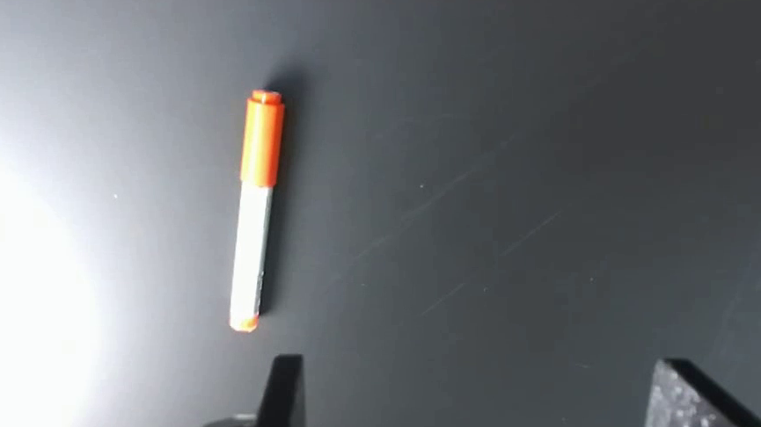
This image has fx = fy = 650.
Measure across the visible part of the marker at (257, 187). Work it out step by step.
Physical span: about 14.3 cm
Opposite edges: (243, 331), (267, 90)
Span in the image = sqrt((267 - 243)^2 + (331 - 90)^2) = 242 px
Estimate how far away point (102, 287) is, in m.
0.389
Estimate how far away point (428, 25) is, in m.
0.344
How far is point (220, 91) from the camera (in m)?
0.348
